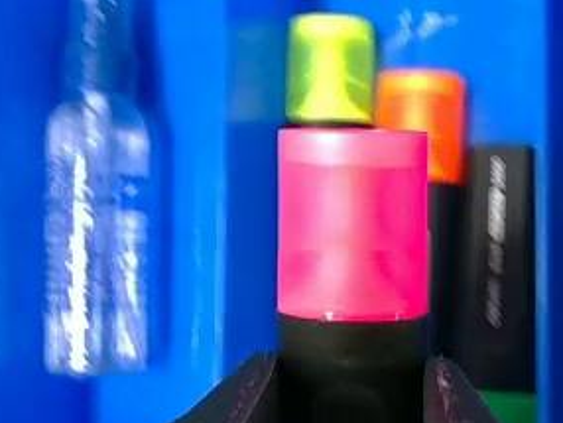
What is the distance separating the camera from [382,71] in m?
0.254

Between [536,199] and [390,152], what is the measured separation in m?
0.104

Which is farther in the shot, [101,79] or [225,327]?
[101,79]

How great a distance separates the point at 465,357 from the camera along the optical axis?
21.6 cm

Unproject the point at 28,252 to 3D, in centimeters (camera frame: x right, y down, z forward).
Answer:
(-7.9, 1.4, 25.7)

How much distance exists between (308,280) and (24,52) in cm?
16.3

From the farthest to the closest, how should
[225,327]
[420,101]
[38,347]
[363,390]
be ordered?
[38,347]
[420,101]
[225,327]
[363,390]

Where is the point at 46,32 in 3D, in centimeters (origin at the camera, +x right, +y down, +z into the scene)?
(-7.5, -5.7, 26.9)

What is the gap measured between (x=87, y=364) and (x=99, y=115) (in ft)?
0.265

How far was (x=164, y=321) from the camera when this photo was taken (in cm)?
27.3

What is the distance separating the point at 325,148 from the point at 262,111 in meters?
0.106

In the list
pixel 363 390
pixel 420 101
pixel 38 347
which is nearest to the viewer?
pixel 363 390

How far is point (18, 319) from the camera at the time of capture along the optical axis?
0.251 m

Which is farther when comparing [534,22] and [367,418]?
[534,22]

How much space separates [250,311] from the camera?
221 millimetres

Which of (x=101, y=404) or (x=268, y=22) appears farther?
(x=101, y=404)

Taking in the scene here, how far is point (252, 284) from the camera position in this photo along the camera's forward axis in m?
0.224

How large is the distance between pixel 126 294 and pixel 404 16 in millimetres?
128

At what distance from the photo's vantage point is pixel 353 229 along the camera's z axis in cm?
13.1

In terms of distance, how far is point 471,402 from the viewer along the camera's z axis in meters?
0.110

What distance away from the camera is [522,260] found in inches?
8.47

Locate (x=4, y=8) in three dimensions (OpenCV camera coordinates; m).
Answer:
(-0.084, -0.061, 0.256)
